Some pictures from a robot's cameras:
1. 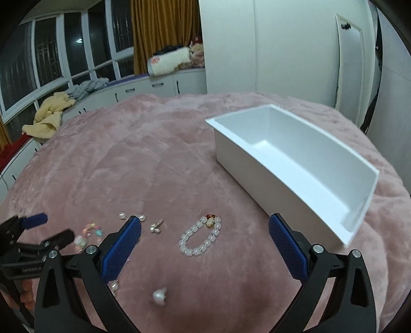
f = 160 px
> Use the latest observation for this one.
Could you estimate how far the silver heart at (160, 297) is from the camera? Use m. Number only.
0.146
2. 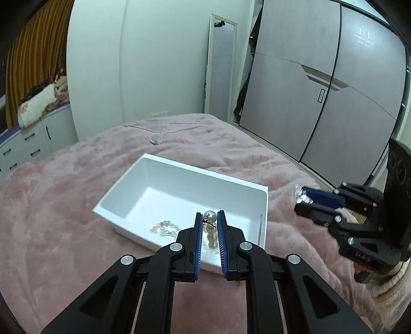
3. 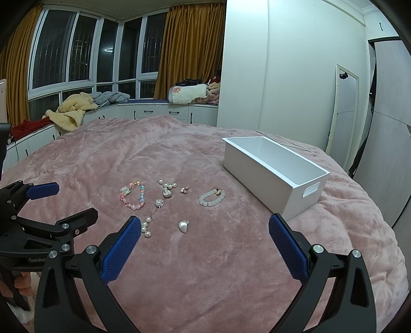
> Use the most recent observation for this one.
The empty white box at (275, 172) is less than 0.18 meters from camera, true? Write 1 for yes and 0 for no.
0
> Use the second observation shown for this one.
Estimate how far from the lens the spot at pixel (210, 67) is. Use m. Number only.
1.226
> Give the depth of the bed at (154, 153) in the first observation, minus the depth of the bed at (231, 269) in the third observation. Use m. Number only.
0.138
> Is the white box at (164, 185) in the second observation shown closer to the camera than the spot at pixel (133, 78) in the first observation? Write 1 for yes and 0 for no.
1
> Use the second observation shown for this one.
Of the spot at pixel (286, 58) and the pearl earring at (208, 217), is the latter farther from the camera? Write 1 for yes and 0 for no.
0
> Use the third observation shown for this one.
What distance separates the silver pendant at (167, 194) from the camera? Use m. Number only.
0.361
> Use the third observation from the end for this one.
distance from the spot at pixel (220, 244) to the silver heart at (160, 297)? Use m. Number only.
0.114
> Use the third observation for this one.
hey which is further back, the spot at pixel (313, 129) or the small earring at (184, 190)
spot at pixel (313, 129)
